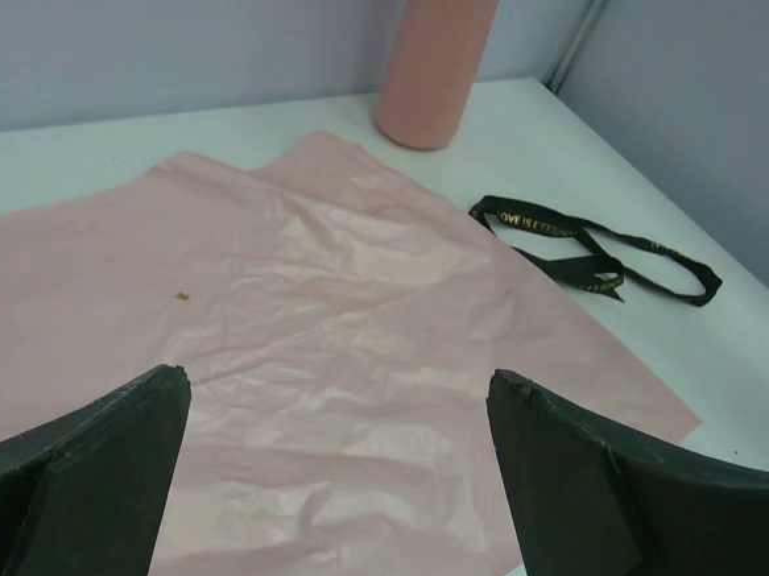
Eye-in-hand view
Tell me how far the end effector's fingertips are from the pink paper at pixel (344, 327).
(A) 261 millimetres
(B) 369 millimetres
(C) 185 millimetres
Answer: B
